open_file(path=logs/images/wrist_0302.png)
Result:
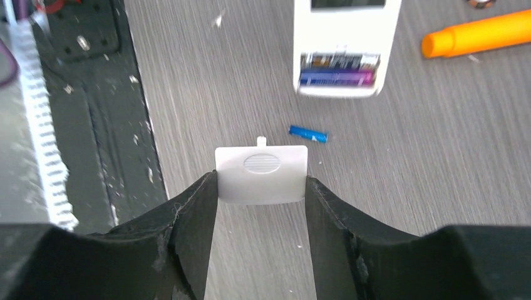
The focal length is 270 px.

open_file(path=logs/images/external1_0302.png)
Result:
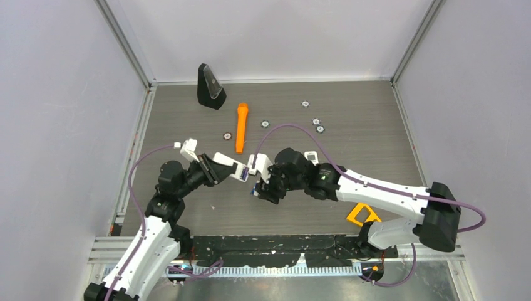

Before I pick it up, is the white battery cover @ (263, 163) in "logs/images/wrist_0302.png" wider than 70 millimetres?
no
